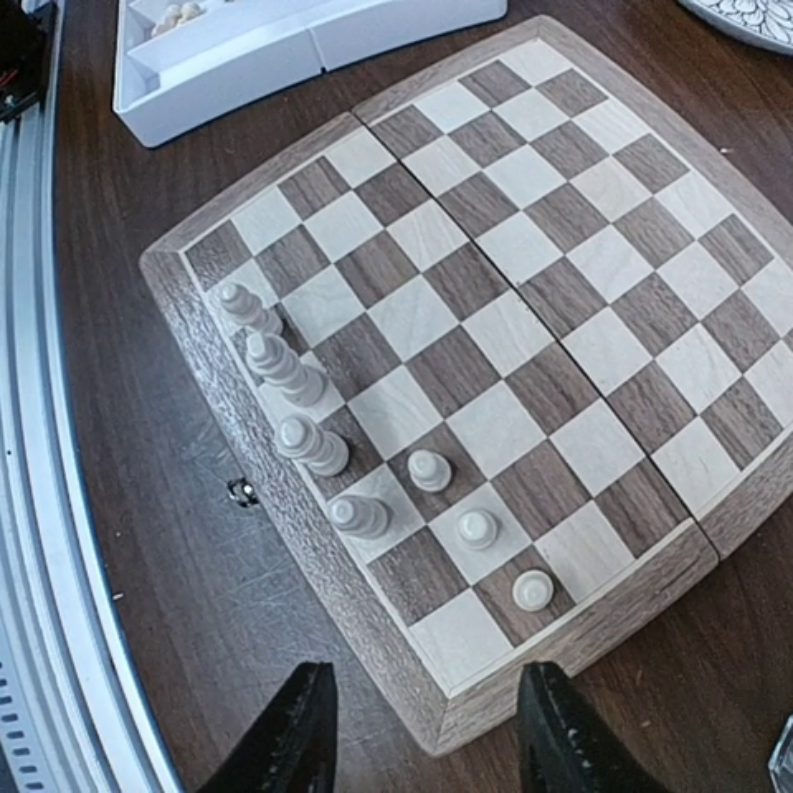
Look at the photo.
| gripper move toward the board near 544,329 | 5.1 cm right, 1.8 cm up, 16.2 cm forward. |
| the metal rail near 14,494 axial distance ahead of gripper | 16.3 cm. |
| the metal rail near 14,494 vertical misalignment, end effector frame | 7.9 cm down. |
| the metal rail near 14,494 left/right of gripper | Left. |
